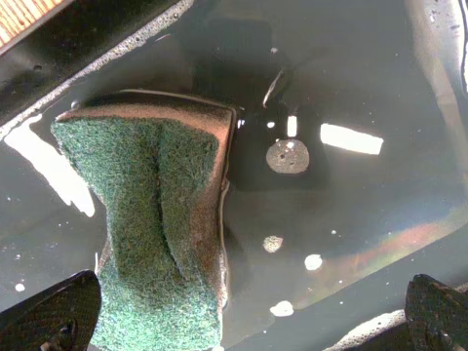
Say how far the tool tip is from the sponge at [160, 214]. 3.7 cm.
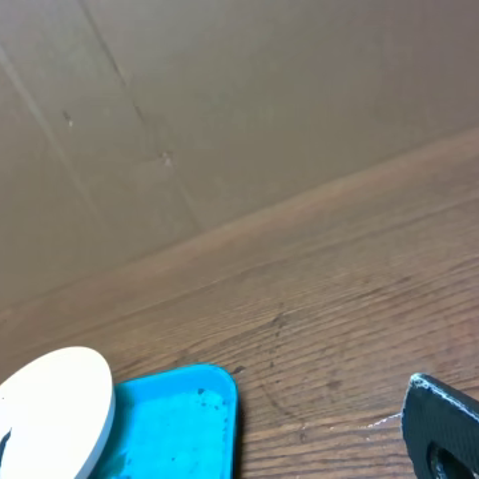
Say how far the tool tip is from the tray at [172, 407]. 29.2 cm.
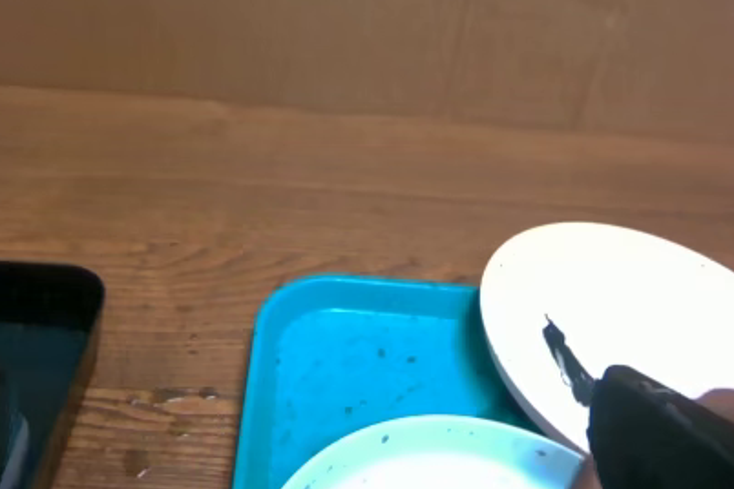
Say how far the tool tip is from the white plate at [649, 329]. 33.0 cm.
